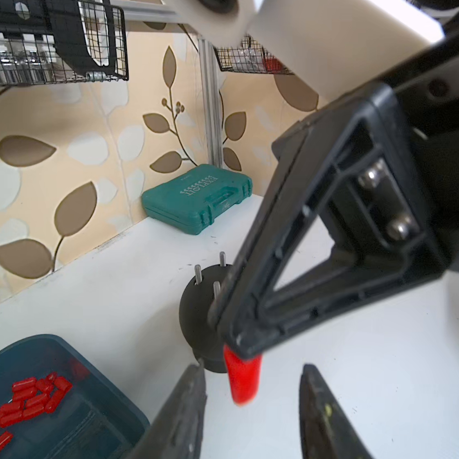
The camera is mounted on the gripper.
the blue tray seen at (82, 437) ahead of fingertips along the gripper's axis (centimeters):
11
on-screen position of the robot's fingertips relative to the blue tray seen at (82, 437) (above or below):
above
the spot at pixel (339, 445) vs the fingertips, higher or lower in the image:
lower
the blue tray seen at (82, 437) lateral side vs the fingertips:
left
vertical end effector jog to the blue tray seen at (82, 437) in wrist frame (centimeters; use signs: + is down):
+25
